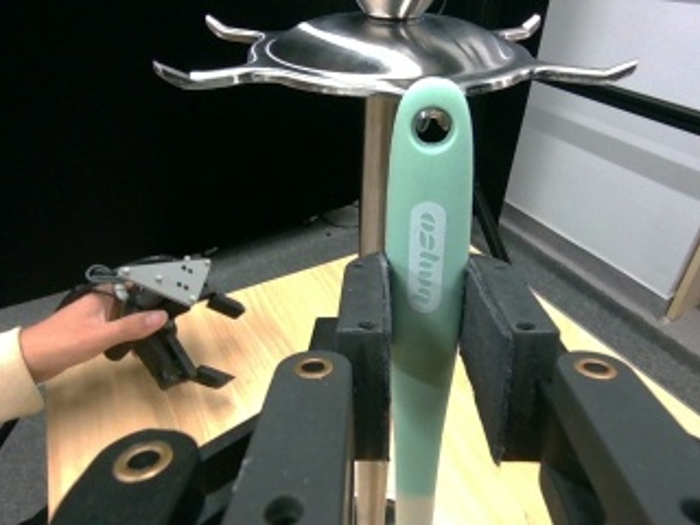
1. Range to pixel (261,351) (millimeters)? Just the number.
574
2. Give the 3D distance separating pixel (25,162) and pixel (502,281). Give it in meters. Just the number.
1.508
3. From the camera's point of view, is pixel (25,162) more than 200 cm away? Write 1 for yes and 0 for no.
0
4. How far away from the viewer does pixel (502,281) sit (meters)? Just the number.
0.090
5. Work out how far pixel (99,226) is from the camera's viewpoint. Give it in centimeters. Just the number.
148.5
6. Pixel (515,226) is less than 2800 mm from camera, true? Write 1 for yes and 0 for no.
1
